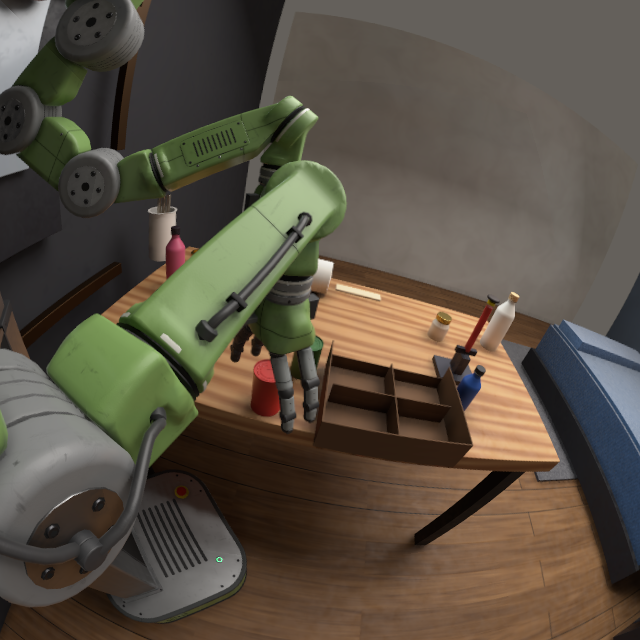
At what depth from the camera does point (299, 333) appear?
33.3 centimetres

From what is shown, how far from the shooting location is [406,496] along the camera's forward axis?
1.20 meters

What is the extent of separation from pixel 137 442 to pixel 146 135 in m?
1.28

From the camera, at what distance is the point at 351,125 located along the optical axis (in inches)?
103.54

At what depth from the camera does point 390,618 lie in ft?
2.34

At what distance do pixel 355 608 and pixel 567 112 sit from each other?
4.51 metres

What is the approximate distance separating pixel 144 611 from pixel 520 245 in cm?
418.5

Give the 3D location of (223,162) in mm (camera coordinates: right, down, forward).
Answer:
(-136, -222, 376)

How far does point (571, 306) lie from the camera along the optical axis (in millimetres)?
3292

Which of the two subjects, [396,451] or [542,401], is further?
[542,401]

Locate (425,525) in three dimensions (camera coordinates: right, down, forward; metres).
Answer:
(0.465, 0.906, 1.079)

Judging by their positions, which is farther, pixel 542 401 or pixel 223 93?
pixel 542 401

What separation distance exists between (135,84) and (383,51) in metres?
2.65

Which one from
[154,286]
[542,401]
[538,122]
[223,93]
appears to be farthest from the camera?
[538,122]

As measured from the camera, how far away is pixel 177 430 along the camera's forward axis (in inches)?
6.37

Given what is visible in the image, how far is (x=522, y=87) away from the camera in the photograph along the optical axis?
206.4 centimetres

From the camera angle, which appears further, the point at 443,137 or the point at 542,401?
the point at 443,137

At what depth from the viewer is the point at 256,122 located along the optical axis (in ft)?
1.20

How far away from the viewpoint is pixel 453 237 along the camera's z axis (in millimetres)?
3111

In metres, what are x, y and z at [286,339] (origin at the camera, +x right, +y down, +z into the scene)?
(-0.036, 0.021, 0.330)

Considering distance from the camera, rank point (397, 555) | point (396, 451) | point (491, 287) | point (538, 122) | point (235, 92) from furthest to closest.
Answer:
point (491, 287) → point (538, 122) → point (235, 92) → point (397, 555) → point (396, 451)

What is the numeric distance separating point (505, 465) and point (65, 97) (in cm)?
109.6

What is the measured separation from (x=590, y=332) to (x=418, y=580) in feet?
7.81
